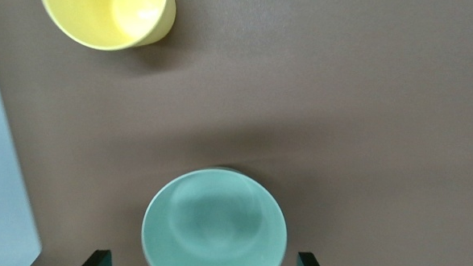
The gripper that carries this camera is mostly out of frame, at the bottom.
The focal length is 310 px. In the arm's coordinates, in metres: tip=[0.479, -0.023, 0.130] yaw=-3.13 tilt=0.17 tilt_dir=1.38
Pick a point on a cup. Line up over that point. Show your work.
Cup: at (215, 236)
Spot straight below the gripper: (219, 171)
Error right in the image: about -0.005 m
Error up in the image: about -0.068 m
Image right, in the arm's axes = (cos(yaw), sin(yaw)) = (cos(-3.13), sin(-3.13)) = (-1.000, -0.012)
Image up, in the arm's axes = (-sin(yaw), cos(yaw)) = (0.012, -1.000)
Move = error right * image right + error up * image up = -0.005 * (-1.000, -0.012) + (-0.068) * (0.012, -1.000) = (0.004, 0.068) m
Goal = tip + move = (0.479, -0.023) + (0.004, 0.068) = (0.483, 0.045) m
Length of the move = sqrt(0.004^2 + 0.068^2) = 0.068 m
Lined up already (within 0.02 m)? 0.068 >= 0.02, so no
